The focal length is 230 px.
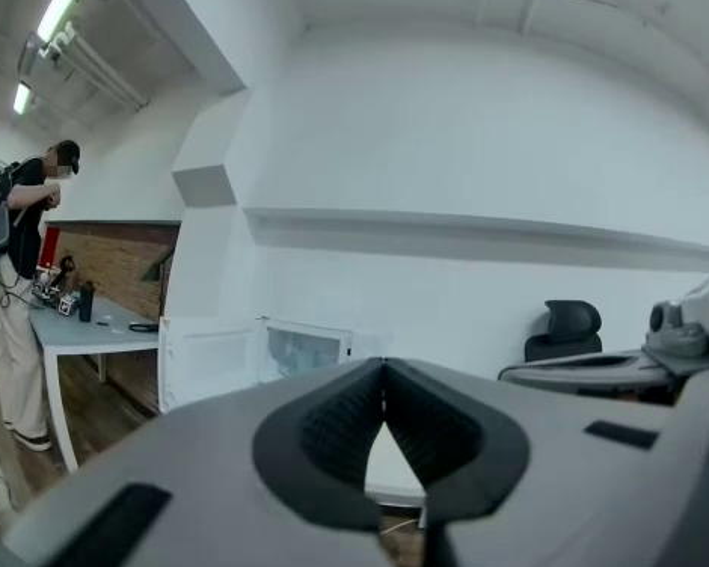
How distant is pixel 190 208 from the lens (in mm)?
1112

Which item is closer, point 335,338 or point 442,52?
point 335,338

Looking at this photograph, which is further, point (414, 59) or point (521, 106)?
point (414, 59)

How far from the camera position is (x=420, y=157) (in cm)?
86.2

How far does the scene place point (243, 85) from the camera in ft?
3.017

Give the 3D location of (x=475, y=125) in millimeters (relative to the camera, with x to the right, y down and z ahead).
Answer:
(559, -733, 809)

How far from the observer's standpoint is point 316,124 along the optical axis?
3.283 feet

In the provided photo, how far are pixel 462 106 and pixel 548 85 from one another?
0.640 meters

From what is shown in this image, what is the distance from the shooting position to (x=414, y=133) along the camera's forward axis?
87.6 centimetres

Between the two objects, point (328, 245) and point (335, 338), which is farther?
point (328, 245)

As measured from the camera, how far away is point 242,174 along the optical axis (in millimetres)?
1000

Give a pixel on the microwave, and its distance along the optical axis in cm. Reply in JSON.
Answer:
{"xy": [308, 349], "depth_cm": 83.4}

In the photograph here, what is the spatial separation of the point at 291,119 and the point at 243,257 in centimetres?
78.0

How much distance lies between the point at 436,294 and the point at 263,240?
0.924 m

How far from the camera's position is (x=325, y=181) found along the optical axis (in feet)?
3.132

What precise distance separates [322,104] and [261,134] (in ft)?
1.214

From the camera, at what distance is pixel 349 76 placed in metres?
0.993

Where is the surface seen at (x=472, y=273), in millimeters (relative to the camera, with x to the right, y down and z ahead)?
(527, -33, 932)
